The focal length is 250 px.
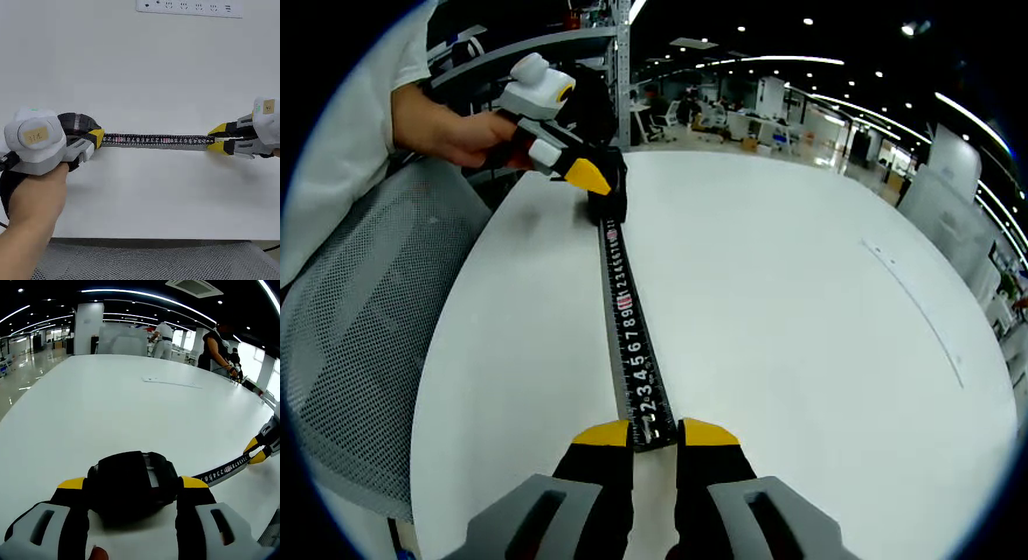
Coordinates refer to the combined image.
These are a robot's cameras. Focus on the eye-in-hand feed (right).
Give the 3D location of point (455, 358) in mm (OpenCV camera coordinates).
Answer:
(-167, 53, 149)

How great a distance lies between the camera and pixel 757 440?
11.7 centimetres

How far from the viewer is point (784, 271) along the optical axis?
22.8cm

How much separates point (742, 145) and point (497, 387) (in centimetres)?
479.9

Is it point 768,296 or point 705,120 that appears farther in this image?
point 705,120

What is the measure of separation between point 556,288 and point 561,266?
33mm

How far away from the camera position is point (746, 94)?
384.9 cm

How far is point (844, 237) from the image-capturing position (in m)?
0.29

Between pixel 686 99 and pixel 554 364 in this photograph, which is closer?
pixel 554 364

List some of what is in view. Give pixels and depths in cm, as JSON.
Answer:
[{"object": "blade", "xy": [630, 339], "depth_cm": 16.4}]

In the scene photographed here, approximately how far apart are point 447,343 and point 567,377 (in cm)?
12.8

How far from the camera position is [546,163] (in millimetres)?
208

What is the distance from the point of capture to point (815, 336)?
0.17m

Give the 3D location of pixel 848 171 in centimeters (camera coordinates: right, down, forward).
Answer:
(369.7, -241.5, 329.8)

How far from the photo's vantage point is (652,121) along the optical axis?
3887 mm

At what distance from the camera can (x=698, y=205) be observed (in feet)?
1.10

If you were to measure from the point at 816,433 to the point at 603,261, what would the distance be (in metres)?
0.23

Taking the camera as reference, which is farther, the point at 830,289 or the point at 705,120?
the point at 705,120
